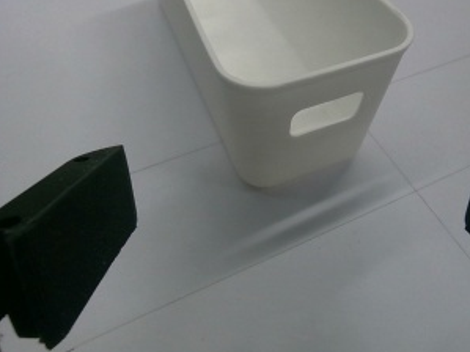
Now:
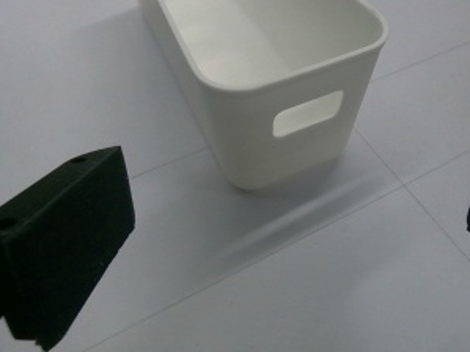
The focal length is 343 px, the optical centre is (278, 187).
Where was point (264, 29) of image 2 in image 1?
[281, 25]
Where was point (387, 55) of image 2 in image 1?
[408, 59]
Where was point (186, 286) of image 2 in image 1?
[192, 282]
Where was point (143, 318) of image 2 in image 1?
[149, 311]
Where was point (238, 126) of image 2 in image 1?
[254, 123]
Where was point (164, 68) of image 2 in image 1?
[178, 60]
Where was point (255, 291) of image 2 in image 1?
[262, 290]
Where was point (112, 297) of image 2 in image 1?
[118, 289]
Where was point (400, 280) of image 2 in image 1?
[408, 287]
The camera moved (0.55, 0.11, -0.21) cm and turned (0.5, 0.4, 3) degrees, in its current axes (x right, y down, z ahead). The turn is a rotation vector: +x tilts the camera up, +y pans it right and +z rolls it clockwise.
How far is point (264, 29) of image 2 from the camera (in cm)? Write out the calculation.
Match in image 1: (281, 25)
Lens distortion: small
Corrected for the turn = (281, 25) rotated by (-0.5, -0.4, -3) degrees = (270, 29)
Shift in x = 270 − 264 = 6 px, too small to triangulate
Depth by eye ≈ 30.5 cm
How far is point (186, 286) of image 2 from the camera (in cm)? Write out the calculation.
Match in image 1: (192, 282)
Lens distortion: small
Corrected for the turn = (192, 282) rotated by (-0.5, -0.4, -3) degrees = (194, 290)
Shift in x = 194 − 186 = 8 px, too small to triangulate
Depth by eye ≈ 19.2 cm
